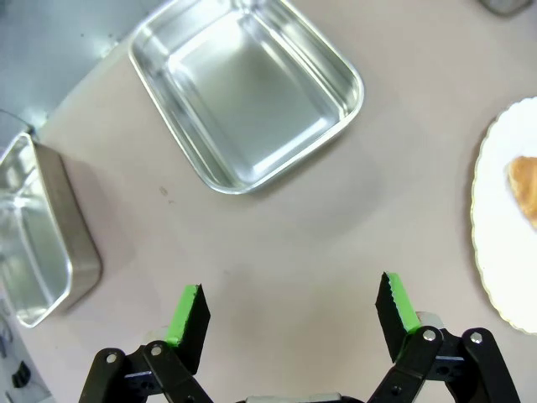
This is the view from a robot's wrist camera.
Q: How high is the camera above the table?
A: 0.241m
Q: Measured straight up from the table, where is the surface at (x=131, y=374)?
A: 0.161m
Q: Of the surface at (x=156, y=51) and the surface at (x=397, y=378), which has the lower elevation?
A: the surface at (x=156, y=51)
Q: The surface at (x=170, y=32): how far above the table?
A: 0.032m
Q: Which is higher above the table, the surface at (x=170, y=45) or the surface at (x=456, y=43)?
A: the surface at (x=170, y=45)
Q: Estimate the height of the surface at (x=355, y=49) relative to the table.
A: 0.000m
